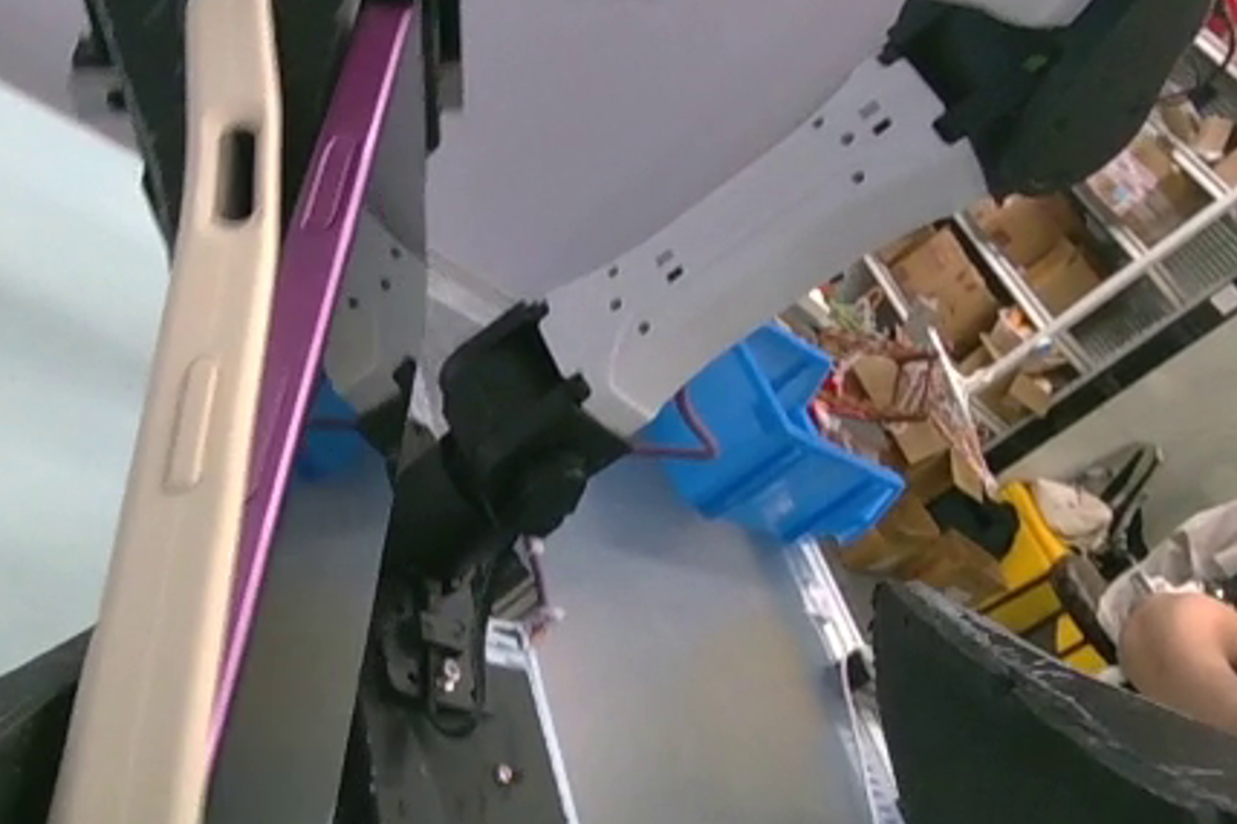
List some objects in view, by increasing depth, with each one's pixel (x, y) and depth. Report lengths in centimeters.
1. yellow plastic crate: [1027, 602]; 353.0 cm
2. cardboard box: [1062, 276]; 416.4 cm
3. cardboard box: [1036, 391]; 422.8 cm

